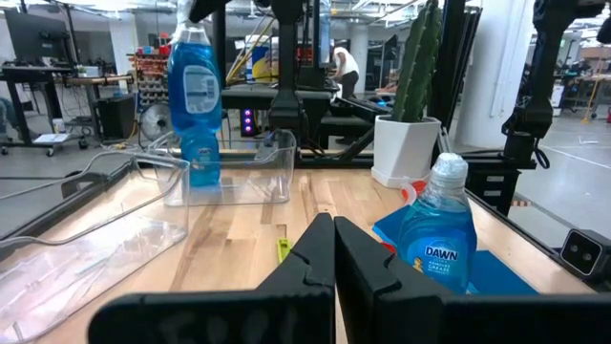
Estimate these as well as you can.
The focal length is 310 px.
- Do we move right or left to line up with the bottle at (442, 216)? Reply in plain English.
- I'd say right.
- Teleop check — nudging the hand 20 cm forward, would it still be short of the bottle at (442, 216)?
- no
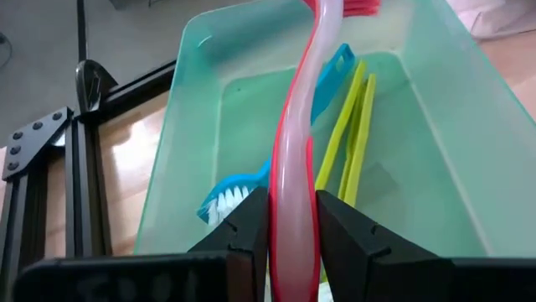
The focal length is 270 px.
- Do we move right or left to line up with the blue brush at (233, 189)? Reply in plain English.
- I'd say left.
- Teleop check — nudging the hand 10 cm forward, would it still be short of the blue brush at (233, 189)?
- no
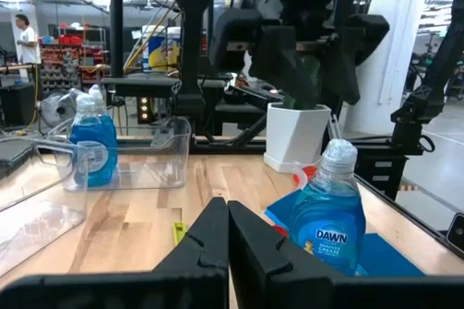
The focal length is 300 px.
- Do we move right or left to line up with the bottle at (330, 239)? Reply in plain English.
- I'd say right.
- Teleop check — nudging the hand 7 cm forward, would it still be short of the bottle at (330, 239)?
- yes
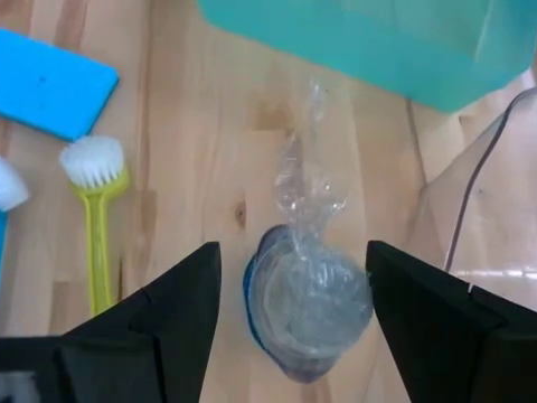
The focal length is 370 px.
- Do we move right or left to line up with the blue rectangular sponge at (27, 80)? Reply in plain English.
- I'd say left.
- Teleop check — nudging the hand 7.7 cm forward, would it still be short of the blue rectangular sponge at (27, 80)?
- yes
